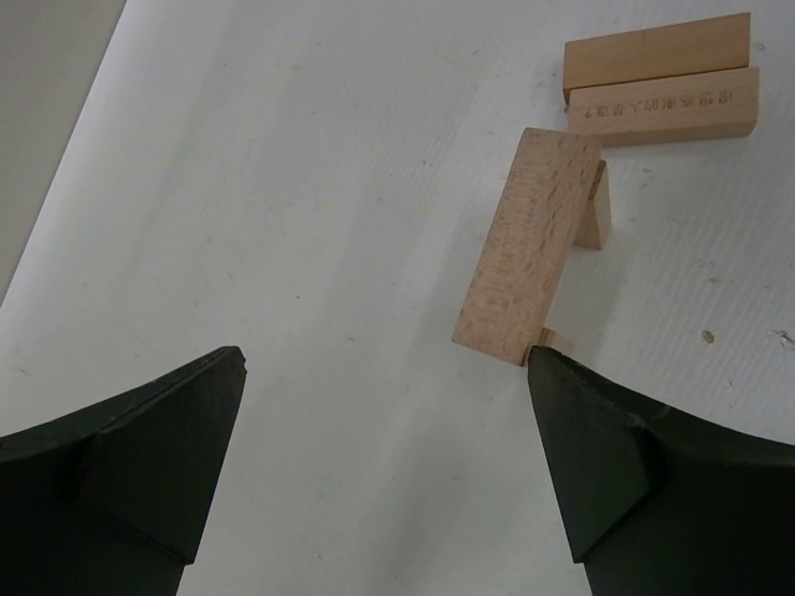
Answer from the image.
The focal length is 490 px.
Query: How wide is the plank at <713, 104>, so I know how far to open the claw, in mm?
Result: 27 mm.
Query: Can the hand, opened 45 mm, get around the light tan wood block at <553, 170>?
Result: Yes.
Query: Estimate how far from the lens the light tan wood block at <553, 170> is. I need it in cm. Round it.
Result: 15 cm.
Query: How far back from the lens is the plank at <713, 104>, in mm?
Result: 203 mm.
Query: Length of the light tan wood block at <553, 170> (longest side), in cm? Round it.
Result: 7 cm.
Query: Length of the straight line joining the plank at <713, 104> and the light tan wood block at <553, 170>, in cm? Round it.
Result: 11 cm.
